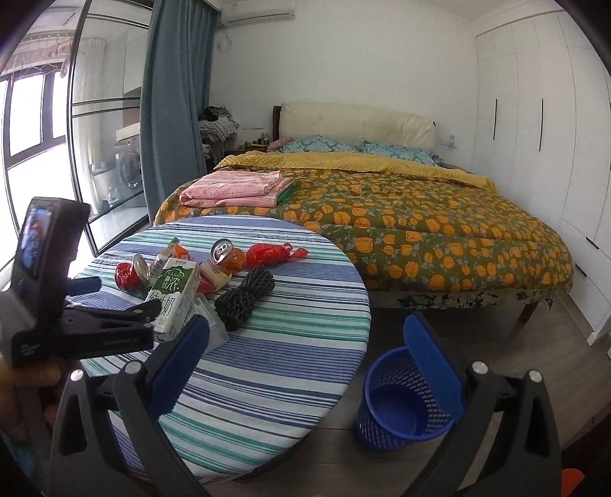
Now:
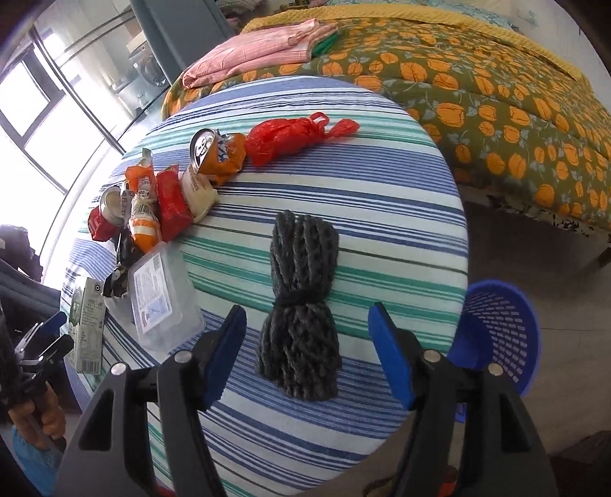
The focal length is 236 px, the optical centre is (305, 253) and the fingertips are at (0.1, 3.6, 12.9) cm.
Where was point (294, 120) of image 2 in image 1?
[275, 245]
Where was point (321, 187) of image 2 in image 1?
[287, 281]
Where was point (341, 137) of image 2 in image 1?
[298, 258]
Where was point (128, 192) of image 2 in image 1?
[161, 263]
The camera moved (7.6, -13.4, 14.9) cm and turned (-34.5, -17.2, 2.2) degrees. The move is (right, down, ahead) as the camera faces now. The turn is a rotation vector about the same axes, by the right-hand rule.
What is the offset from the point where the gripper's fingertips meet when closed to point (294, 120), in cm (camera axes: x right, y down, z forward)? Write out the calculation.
Same point in image 1: (275, 245)
Lens distortion: large, but it has little effect on this depth
Corrected for the turn = (275, 245) rotated by (34.5, 17.2, -2.2) degrees = (347, 77)
Parallax in x = 347 - 294 = 53 px
Pixels from centre = 347 - 305 = 42 px
Depth = (focal length * move right - pixels from centre * move ahead) / parallax = (236 * 7.6 - 42 * 14.9) / 53 = (1793.6 - 625.8) / 53 = 1167.8 / 53 = 22.0 cm
Right of the camera ≈ -1.1 cm
Down from the camera ≈ -14.0 cm
Offset = (right, down, depth) - fingertips = (-1.1, -14.0, 22.0) - (0.1, 3.6, 12.9) = (-1.2, -17.6, 9.1) cm
Between the fingers? no
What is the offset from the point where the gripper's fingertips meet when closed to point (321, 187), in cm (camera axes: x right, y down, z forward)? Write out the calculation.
Same point in image 1: (287, 281)
Lens distortion: small
Corrected for the turn = (287, 281) rotated by (34.5, 17.2, -2.2) degrees = (362, 126)
Parallax in y = 126 - 187 = -61 px
Pixels from centre = 126 - 253 = -127 px
Depth = (focal length * move down - pixels from centre * move ahead) / parallax = (236 * (-13.4) - (-127) * 14.9) / (-61) = (-3162.4 - (-1892.3)) / (-61) = -1270.1 / (-61) = 20.8 cm
Right of the camera ≈ 1.5 cm
Down from the camera ≈ -6.0 cm
Offset = (right, down, depth) - fingertips = (1.5, -6.0, 20.8) - (0.1, 3.6, 12.9) = (1.4, -9.6, 7.9) cm
Between the fingers? no
